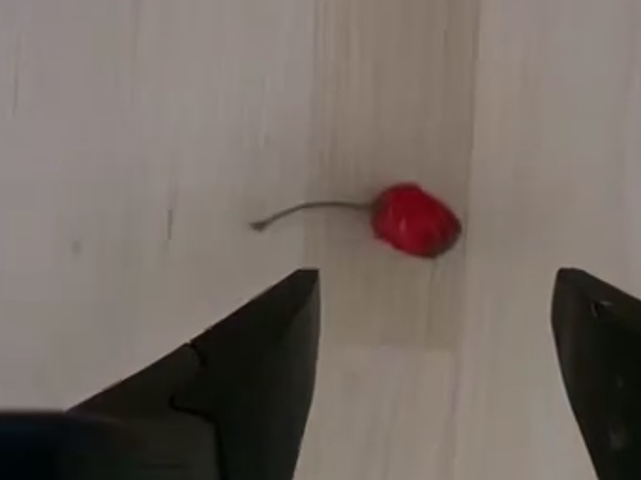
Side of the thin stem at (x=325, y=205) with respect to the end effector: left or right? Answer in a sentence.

With the gripper as reference, the thin stem at (x=325, y=205) sits to the left.

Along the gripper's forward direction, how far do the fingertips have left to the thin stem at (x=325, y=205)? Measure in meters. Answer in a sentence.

In the pointing direction, the distance still to close between the jaws and the thin stem at (x=325, y=205) is 0.067 m.

